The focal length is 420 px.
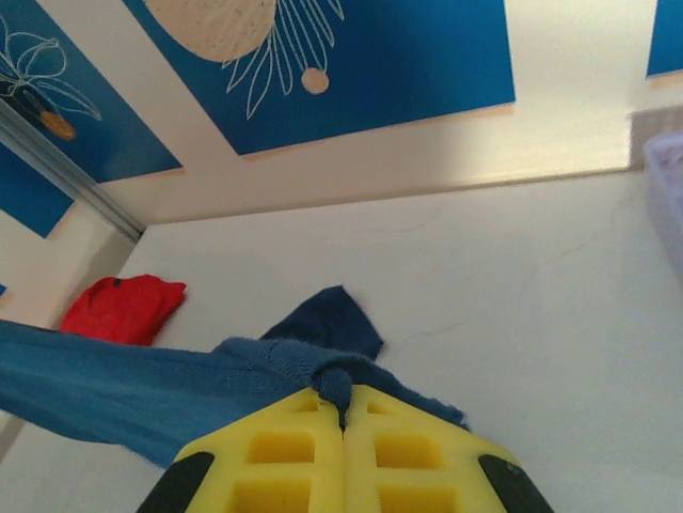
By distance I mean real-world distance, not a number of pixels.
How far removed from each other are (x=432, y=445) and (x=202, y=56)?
58.1 centimetres

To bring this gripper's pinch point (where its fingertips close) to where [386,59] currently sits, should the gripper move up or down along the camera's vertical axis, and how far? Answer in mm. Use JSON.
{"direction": "up", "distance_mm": 260}

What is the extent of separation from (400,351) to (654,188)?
0.321 m

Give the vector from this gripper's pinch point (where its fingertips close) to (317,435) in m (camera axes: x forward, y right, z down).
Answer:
(-0.024, -0.005, -0.004)

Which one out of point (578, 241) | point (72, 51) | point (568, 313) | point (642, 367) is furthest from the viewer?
point (72, 51)

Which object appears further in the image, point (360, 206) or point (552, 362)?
point (360, 206)

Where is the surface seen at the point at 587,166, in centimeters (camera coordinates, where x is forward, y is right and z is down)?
(53.1, 31.7, -11.5)

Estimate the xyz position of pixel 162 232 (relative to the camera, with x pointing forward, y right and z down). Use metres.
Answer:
(0.879, -0.371, -0.051)

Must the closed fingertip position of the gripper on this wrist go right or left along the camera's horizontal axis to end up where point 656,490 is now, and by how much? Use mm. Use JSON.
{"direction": "right", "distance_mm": 253}

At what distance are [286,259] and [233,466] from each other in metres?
0.617

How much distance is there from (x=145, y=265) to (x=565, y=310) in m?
0.736

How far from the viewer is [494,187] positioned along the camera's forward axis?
0.587 metres

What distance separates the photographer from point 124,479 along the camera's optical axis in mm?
547

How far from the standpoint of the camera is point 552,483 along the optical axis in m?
0.363

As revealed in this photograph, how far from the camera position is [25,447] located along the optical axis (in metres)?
0.661

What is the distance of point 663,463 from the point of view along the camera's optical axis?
0.342 metres

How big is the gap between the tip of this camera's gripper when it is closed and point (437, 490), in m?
0.037

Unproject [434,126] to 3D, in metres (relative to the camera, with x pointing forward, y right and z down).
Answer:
(0.538, 0.123, -0.167)

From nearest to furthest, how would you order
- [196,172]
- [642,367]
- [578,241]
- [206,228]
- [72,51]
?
1. [642,367]
2. [578,241]
3. [72,51]
4. [196,172]
5. [206,228]

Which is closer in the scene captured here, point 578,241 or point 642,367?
point 642,367

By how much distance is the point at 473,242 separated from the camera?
547 millimetres

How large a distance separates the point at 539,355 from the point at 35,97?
830 mm

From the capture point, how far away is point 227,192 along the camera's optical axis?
762mm

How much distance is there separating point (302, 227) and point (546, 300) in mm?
391

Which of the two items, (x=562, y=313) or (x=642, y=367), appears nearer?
(x=642, y=367)

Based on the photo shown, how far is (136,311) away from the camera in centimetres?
69.4

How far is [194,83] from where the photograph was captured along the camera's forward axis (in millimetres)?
575
